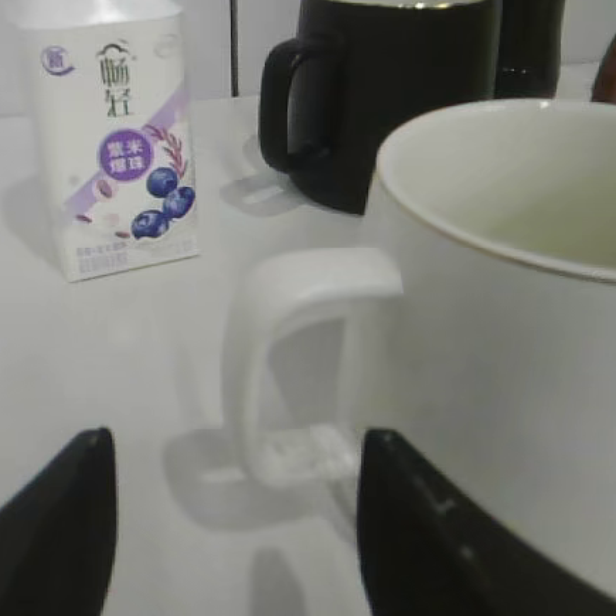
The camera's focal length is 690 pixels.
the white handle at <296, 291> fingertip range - 3 cm
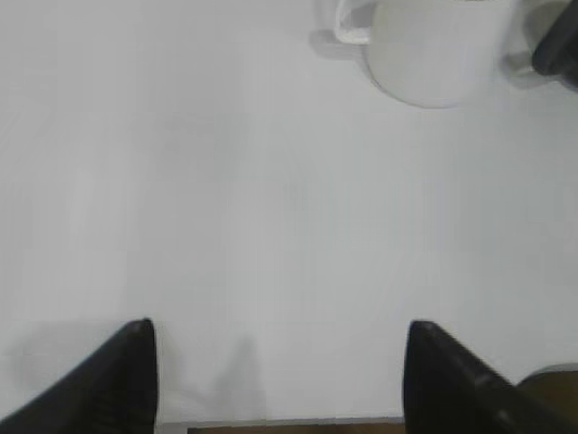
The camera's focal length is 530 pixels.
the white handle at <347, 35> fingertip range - 32 cm
